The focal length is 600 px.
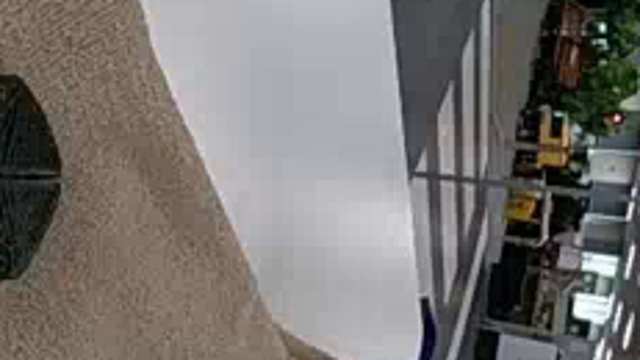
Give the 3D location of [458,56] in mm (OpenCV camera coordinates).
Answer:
(1088, -984, 4900)

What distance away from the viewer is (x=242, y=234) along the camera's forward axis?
1.128 feet

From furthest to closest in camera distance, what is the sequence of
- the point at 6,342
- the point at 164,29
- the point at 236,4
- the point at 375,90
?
the point at 375,90
the point at 236,4
the point at 164,29
the point at 6,342

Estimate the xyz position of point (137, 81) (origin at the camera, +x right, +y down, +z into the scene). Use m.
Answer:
(-0.066, -0.036, 0.211)

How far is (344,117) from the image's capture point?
0.481 m

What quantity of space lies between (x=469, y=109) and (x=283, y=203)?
210.60 inches

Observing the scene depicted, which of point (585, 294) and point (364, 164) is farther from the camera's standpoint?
point (585, 294)

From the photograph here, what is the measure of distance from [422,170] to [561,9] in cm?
546.8

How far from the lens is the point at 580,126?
834.7 cm

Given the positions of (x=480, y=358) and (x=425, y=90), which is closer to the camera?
(x=425, y=90)

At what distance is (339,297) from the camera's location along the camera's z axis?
20.42 inches

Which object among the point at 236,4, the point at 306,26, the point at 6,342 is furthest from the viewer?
the point at 306,26

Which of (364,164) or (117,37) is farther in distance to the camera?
(364,164)

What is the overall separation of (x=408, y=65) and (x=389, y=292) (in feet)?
10.225

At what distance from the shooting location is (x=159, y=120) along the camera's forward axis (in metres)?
0.224

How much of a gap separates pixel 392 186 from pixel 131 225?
1.433 ft

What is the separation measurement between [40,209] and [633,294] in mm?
8782

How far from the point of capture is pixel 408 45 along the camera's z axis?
363.9 cm

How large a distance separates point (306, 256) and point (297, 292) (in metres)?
0.027

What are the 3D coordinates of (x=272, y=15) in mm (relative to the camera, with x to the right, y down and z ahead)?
(-28, -97, 351)

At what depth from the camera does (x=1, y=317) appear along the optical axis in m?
0.181

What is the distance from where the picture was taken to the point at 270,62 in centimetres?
35.5

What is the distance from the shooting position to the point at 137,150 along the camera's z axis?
219 mm
